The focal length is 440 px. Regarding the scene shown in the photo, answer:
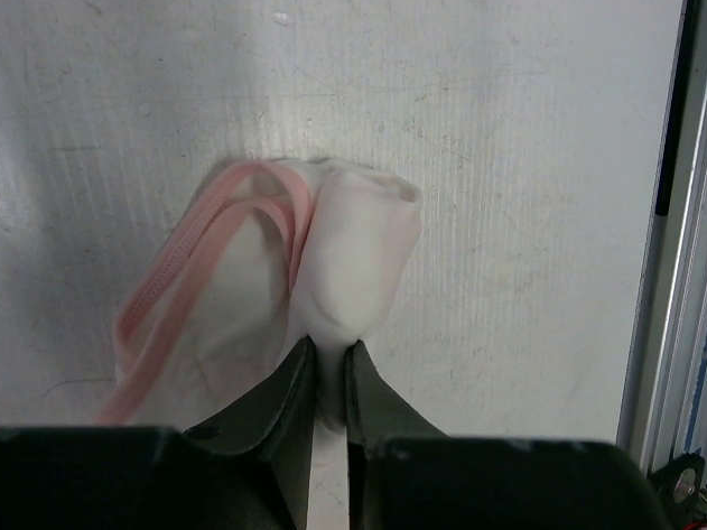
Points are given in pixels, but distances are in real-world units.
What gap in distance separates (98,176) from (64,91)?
0.86 inches

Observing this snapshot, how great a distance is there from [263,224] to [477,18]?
111 mm

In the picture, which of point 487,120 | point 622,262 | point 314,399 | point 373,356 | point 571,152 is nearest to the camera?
point 373,356

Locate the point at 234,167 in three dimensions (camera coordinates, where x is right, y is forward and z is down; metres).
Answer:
(-0.035, 0.131, -0.029)

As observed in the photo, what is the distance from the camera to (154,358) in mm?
134

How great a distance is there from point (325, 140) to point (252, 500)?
0.374 feet

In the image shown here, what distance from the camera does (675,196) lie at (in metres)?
0.260

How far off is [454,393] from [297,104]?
14.9 cm

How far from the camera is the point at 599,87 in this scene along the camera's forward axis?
8.07 inches

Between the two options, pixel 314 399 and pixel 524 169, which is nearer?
pixel 314 399

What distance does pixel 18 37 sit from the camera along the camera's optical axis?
0.338 ft

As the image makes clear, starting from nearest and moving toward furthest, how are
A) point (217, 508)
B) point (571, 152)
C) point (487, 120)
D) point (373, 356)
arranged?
point (217, 508)
point (373, 356)
point (487, 120)
point (571, 152)

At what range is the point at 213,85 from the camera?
4.96 inches

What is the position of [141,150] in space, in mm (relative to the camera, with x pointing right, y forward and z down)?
(-59, 122, -32)

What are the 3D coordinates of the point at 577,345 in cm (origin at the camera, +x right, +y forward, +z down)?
(12.9, 25.2, 4.6)

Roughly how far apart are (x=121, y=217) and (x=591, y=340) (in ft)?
0.825

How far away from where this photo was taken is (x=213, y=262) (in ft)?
0.447

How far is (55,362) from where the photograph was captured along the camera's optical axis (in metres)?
0.125

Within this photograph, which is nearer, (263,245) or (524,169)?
(263,245)

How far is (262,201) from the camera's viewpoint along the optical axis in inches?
5.31

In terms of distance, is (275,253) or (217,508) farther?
(275,253)

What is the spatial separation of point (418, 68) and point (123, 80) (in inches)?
3.77

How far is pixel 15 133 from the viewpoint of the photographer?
0.107m
